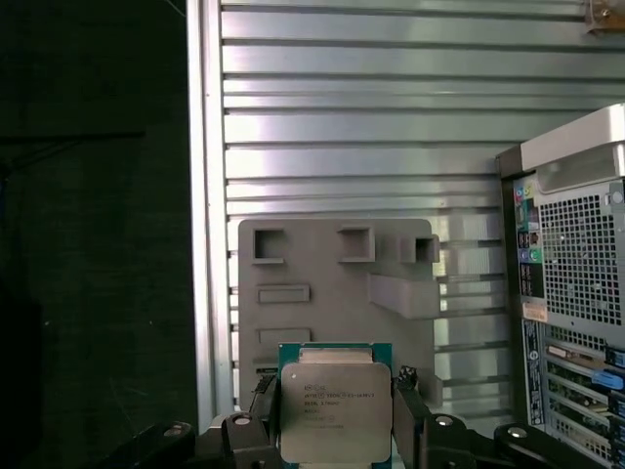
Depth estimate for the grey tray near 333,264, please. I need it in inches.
Estimated at 17 in.

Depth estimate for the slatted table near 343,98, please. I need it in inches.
Estimated at 17 in.

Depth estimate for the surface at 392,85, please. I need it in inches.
Estimated at 18 in.

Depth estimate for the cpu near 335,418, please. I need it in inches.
Estimated at 6 in.

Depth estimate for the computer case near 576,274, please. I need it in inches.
Estimated at 14 in.

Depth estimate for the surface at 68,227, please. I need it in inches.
Estimated at 46 in.

